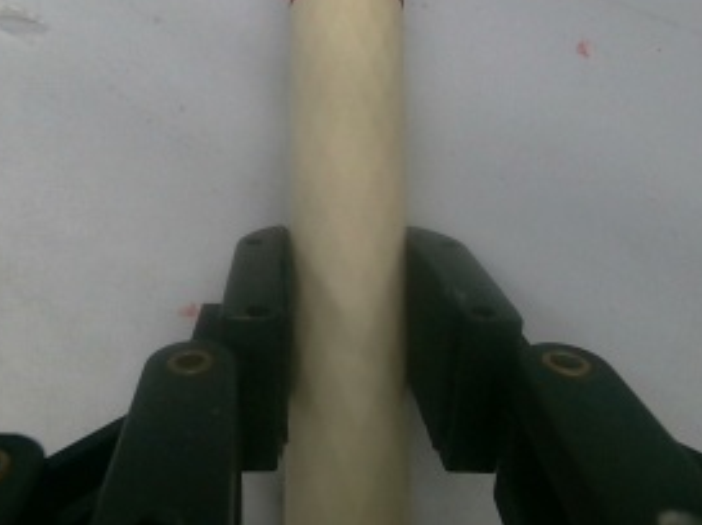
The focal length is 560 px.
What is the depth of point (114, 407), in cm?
10.5
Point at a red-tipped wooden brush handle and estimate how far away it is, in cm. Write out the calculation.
Pixel: (345, 145)
Edge pixels: (294, 259), (402, 259)
Span in the image = 402 − 294 = 108 px
Real span ≈ 1.7 cm
Distance = focal length × real span ÷ span in the image = 560 × 1.7 ÷ 108 = 8.8 cm
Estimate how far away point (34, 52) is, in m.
0.13
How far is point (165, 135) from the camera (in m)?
0.12
